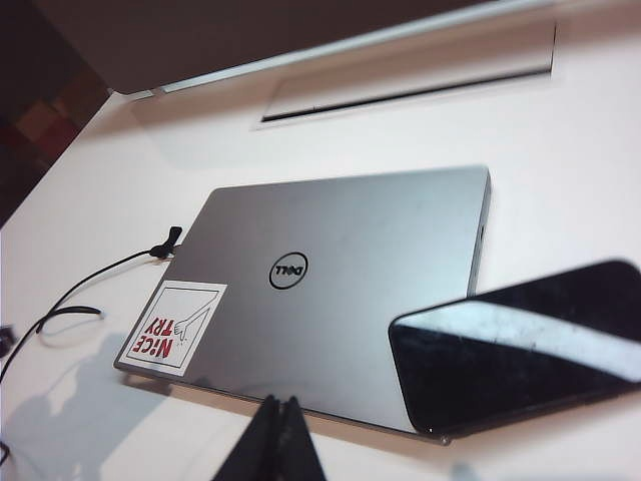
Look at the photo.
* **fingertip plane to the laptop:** 26 cm
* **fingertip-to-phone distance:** 22 cm
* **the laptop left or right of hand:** left
